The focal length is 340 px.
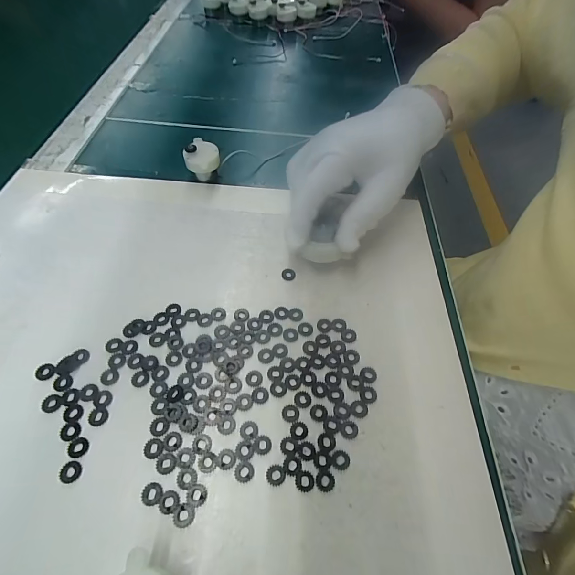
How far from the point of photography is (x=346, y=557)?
0.554 feet

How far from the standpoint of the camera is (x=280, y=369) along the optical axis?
223 mm

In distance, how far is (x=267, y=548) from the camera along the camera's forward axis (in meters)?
0.169

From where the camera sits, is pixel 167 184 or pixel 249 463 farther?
pixel 167 184

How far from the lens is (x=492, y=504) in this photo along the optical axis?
0.181 metres

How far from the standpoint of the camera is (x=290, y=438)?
19.9 centimetres

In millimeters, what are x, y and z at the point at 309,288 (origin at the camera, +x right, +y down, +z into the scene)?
(17, 1, 262)

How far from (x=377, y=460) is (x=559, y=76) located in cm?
30.5

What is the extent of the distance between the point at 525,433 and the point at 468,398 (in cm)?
4.7

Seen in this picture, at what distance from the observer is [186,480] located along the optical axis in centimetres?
18.3

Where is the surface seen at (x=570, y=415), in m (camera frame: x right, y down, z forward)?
(0.161, 0.073, 0.192)

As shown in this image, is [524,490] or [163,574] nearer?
[163,574]

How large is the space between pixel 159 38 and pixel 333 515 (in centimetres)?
63.5

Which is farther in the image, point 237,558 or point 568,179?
point 568,179

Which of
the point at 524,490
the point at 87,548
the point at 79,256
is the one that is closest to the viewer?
the point at 87,548

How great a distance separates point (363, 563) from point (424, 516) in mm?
39

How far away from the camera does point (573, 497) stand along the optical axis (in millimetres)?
190

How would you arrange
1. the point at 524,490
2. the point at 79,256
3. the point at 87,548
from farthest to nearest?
the point at 79,256 → the point at 524,490 → the point at 87,548

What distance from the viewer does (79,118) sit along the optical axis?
1.222ft

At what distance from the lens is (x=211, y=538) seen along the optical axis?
17.0 centimetres

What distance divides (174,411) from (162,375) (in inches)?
1.01

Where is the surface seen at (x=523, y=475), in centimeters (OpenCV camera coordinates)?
(15.5, 12.3, 22.2)

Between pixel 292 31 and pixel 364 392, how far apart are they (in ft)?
1.909
